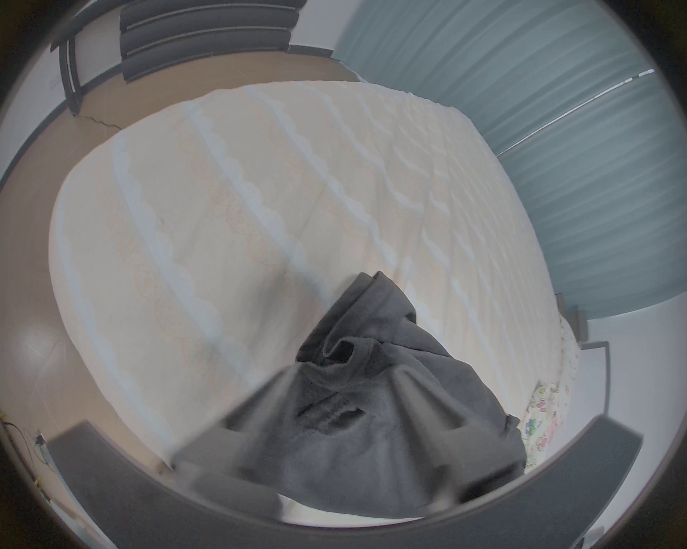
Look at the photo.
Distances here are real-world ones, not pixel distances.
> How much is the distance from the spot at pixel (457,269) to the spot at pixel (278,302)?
9.0 in
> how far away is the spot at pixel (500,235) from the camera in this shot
14.3 in
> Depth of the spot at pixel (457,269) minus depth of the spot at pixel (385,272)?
2.3 in
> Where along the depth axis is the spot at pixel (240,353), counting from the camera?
4.2 in
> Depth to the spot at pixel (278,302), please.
4.9 in
